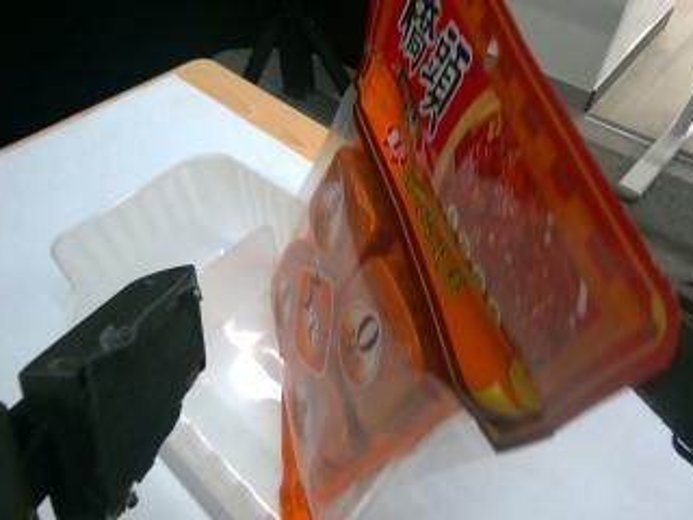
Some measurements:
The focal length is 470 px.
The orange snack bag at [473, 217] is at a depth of 5.5 in.
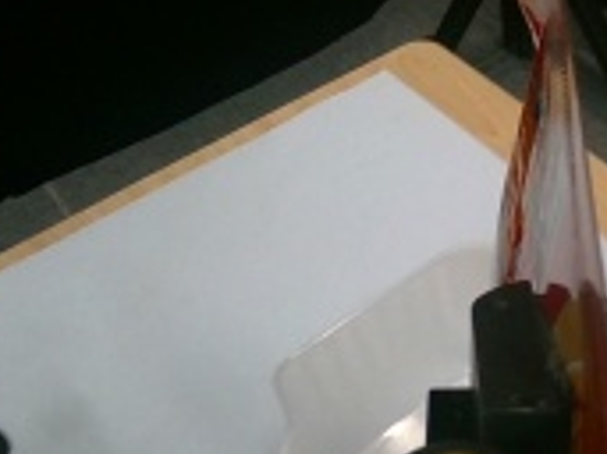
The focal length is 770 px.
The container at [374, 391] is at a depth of 15.5 in.
